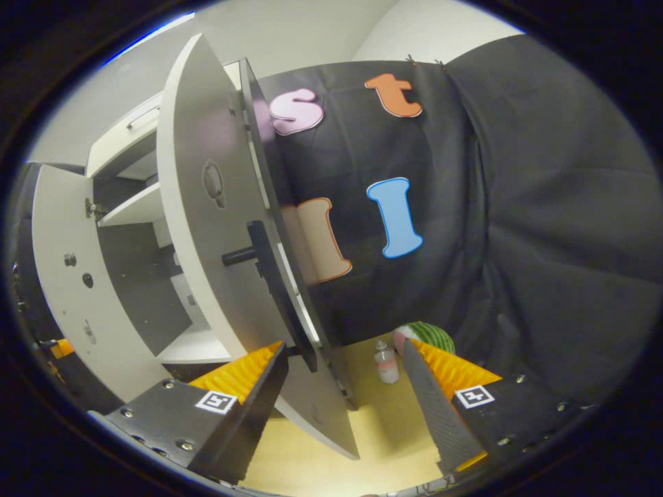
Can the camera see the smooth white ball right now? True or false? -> False
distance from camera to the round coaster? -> I can't answer that: there isn't a round coaster in the photo.
